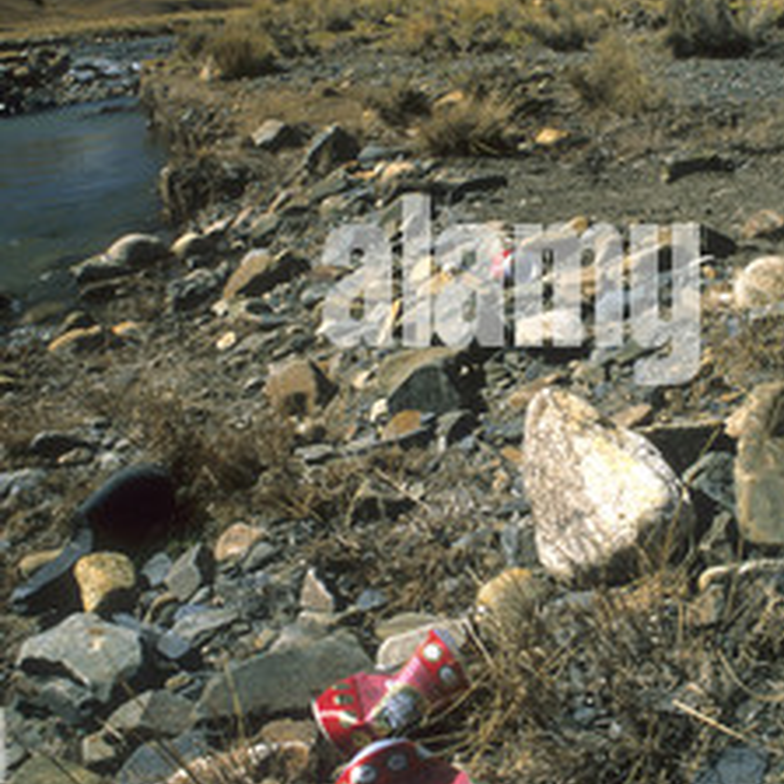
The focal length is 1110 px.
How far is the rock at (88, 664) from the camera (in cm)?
84.7
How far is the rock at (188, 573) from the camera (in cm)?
96.5
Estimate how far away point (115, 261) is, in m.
4.455
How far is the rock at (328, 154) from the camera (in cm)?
502.3
